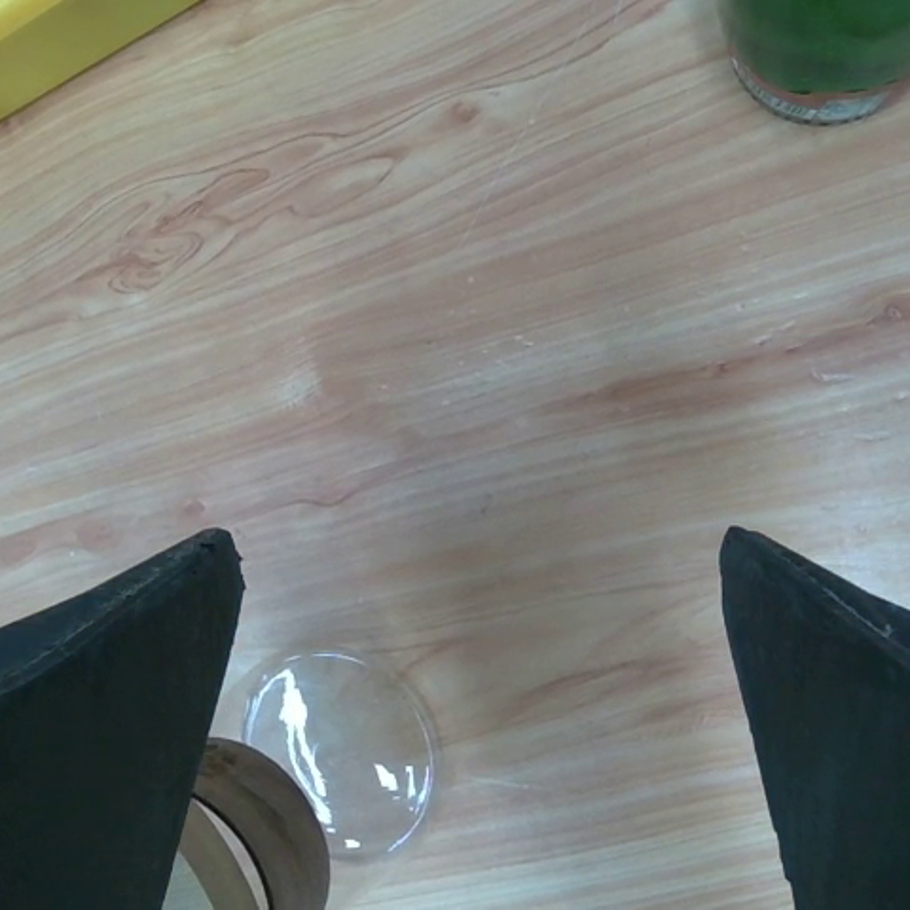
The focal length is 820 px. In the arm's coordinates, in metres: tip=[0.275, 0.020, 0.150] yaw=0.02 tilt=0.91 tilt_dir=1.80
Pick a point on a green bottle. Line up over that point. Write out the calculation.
Green bottle: at (833, 55)
Spot straight below the gripper: (574, 505)
Error right in the image ≈ 0.076 m
Error up in the image ≈ 0.114 m
Image right, in the arm's axes = (cos(yaw), sin(yaw)) = (cos(0.02), sin(0.02)) = (1.000, 0.020)
Image up, in the arm's axes = (-sin(yaw), cos(yaw)) = (-0.020, 1.000)
Move = error right × image right + error up × image up = 0.076 × (1.000, 0.020) + 0.114 × (-0.020, 1.000) = (0.074, 0.116) m
Target = tip + move = (0.275, 0.020) + (0.074, 0.116) = (0.349, 0.136) m
Distance to move = √(0.074² + 0.116²) = 0.138 m
Lined up before the move (within 0.02 m)? 0.138 ≥ 0.02, so no
